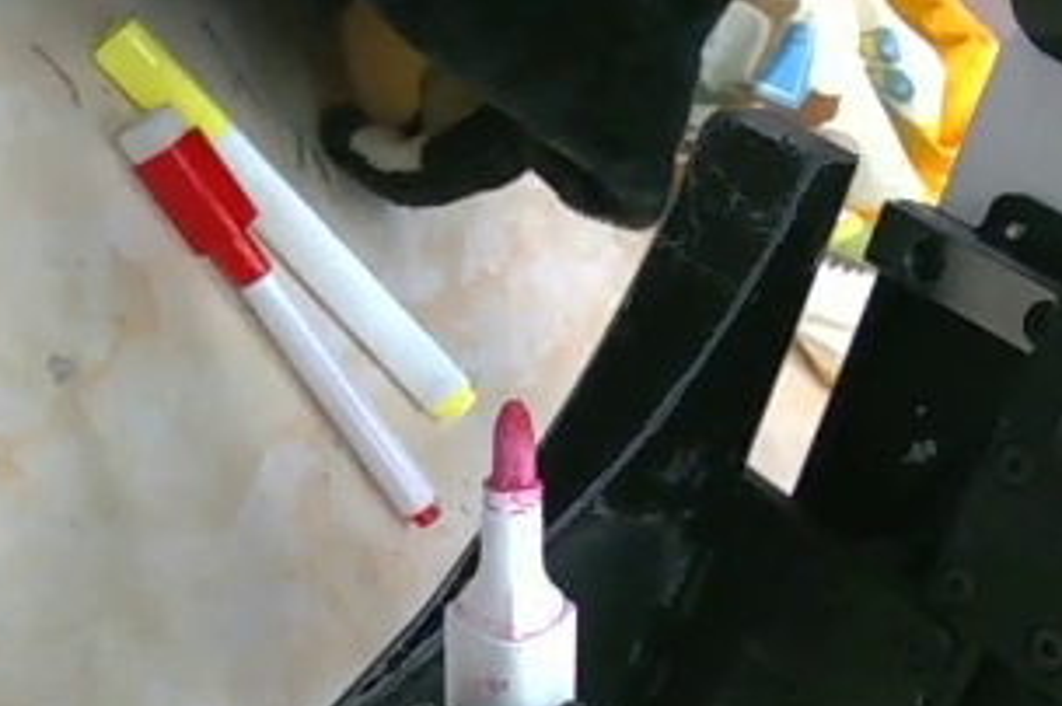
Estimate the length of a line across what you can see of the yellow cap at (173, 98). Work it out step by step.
True size ≈ 2.9 cm
Edges: (109, 34), (212, 137)
Size in the image = √((212 - 109)² + (137 - 34)²) = 146 px
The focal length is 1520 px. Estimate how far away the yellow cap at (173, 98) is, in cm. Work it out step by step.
Depth = focal length · true size / size in the image = 1520 · 2.9 / 146 = 30.2 cm
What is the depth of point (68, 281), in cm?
29.4
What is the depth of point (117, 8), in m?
0.324
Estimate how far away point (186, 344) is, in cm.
31.6
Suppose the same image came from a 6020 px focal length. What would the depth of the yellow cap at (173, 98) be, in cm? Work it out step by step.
Depth = focal length · true size / size in the image = 6020 · 2.9 / 146 = 119.6 cm
